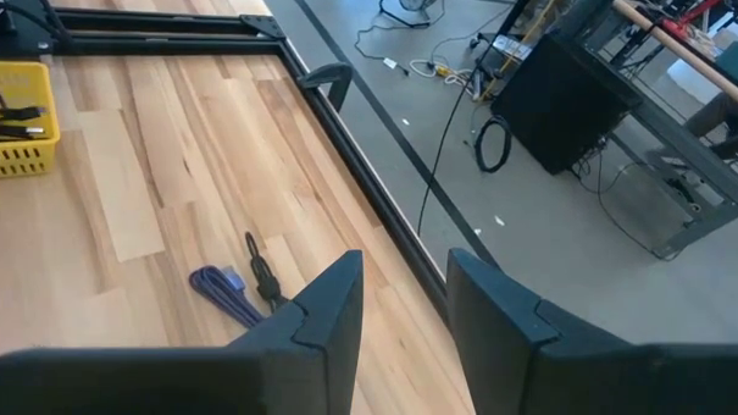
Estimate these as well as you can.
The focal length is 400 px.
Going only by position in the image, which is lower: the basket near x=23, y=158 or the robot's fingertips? the robot's fingertips
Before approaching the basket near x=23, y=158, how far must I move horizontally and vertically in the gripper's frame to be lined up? left 33.2 centimeters and down 3.8 centimeters
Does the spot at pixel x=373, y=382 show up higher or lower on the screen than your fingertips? lower
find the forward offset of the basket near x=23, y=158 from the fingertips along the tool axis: about 25.7 centimeters
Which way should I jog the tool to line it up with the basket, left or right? left
